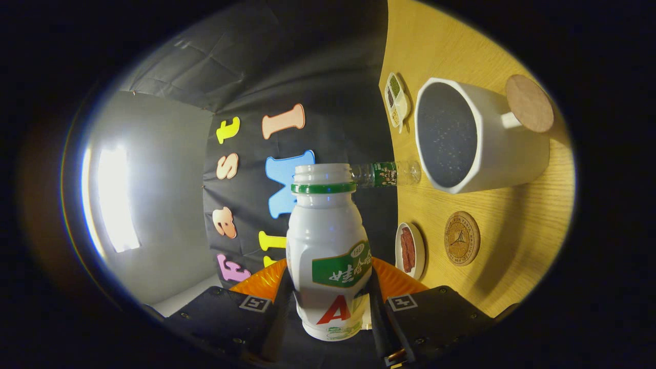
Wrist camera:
What's the distance from my viewpoint to the point at column 339, row 194?
8.8 cm
Please tell me the depth of the point at column 219, row 236 as seen from the camera.
99.1 cm
The point at column 408, row 129 closer than the point at column 321, row 267? (yes/no)
no
the depth at the point at column 375, row 128?
74.6 cm
What distance separates the point at column 256, row 93 from the camera?
80.3 cm
